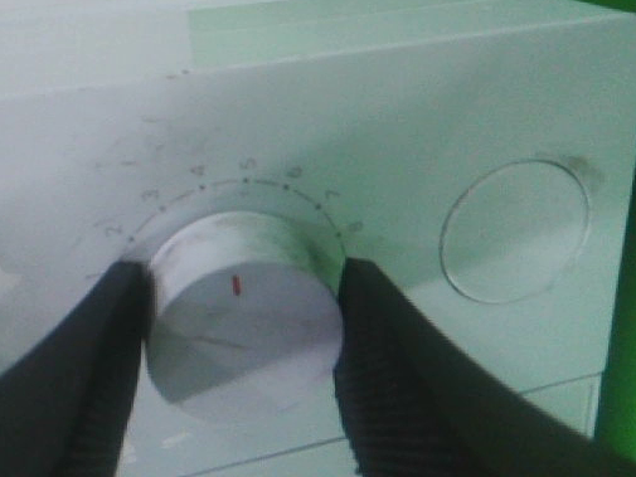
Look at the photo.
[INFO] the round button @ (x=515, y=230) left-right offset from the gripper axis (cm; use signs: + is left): -5.6
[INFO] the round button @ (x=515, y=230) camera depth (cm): 12.6
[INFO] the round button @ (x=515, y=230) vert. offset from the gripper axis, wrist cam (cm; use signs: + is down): -1.2
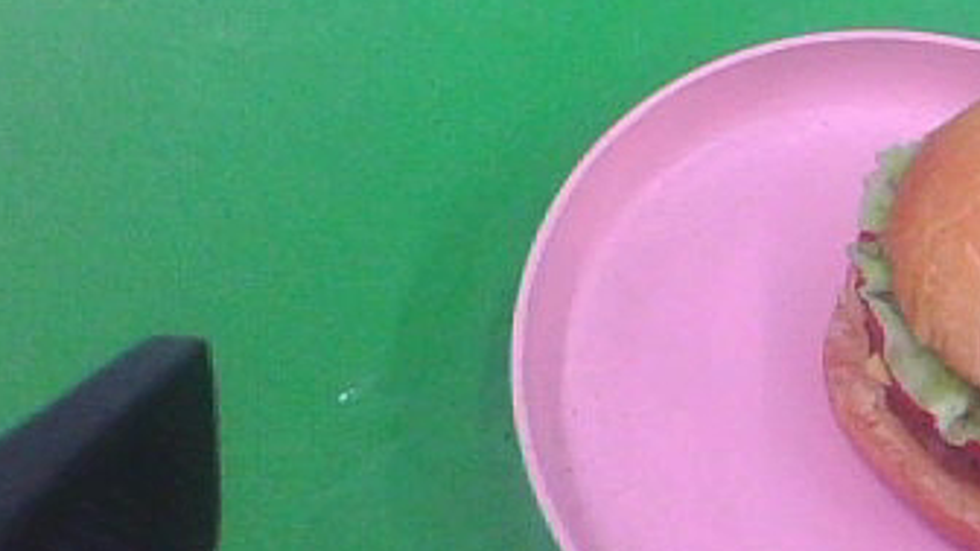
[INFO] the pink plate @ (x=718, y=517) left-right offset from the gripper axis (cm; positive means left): -1.2
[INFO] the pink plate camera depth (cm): 37.0
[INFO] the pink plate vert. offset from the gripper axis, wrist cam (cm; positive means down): 16.5
